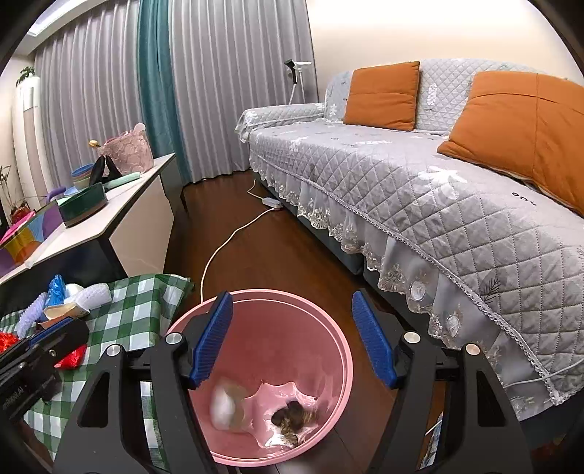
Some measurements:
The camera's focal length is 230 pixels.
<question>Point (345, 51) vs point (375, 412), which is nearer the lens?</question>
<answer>point (375, 412)</answer>
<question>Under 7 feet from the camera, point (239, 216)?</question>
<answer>Yep</answer>
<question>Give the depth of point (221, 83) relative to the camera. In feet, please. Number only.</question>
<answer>5.4</answer>
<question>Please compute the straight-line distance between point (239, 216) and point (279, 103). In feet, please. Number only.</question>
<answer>4.7</answer>
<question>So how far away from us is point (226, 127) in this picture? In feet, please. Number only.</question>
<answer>6.1</answer>
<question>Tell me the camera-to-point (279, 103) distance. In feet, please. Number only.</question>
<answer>6.3</answer>
